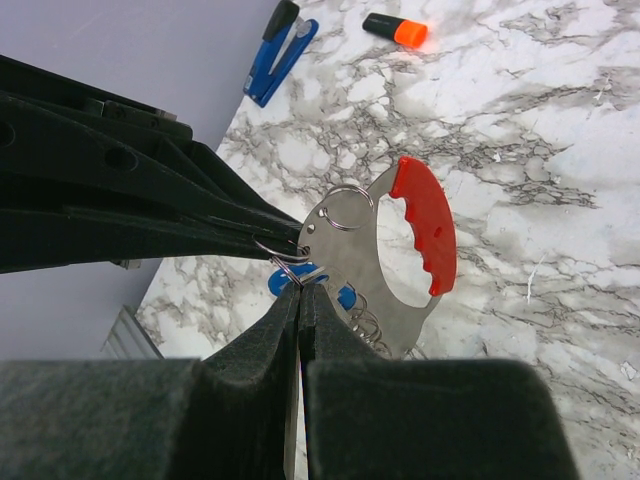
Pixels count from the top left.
Input: Which direction, left or right, do you sweep the orange-and-black marker at (405, 32) to get it closer to the gripper, as the camera sees it?
Output: left
Input: Swiping the orange-and-black marker at (405, 32) away from the gripper: left or right, from the camera's view?
Output: right
